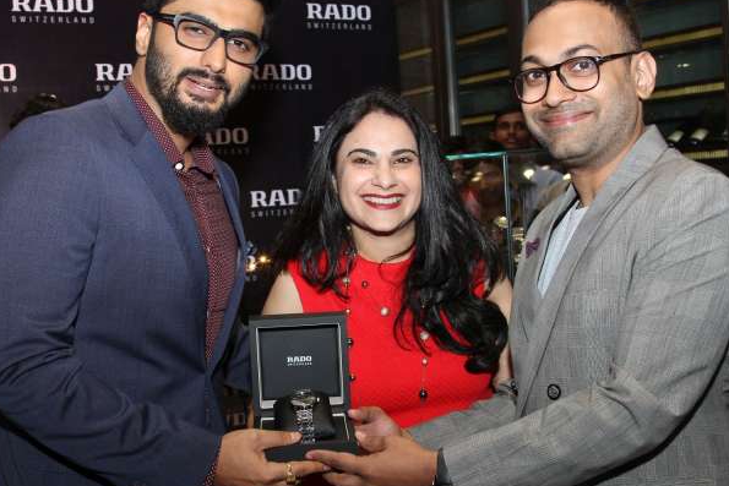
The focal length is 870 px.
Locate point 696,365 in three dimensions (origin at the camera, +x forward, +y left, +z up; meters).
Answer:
(1.50, -0.56, -0.21)

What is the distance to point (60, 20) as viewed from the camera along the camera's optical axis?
3.62m

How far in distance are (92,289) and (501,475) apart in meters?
0.81

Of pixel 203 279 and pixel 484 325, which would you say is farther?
pixel 484 325

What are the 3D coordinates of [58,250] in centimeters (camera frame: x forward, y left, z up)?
(147, 52, -1)

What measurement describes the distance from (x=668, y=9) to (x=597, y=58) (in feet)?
12.6

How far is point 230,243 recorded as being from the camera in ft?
6.47

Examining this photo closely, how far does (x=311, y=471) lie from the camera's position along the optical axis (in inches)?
67.1

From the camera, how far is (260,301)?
4055mm

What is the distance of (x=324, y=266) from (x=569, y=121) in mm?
788

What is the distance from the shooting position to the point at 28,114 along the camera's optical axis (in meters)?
3.16

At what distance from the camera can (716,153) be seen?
190 inches

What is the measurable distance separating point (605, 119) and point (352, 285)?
0.80 metres

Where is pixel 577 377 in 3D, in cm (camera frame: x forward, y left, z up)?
(160, -39, -24)

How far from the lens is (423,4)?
7.09 meters

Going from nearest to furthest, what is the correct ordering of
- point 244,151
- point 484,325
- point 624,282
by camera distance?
point 624,282, point 484,325, point 244,151

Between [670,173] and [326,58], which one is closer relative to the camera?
[670,173]

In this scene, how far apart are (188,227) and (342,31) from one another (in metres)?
2.74

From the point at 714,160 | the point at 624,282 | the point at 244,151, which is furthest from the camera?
the point at 714,160

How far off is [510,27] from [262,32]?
4473mm

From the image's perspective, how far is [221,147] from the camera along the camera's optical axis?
13.0 ft

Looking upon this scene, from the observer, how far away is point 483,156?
2873 millimetres

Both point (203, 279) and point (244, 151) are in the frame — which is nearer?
point (203, 279)
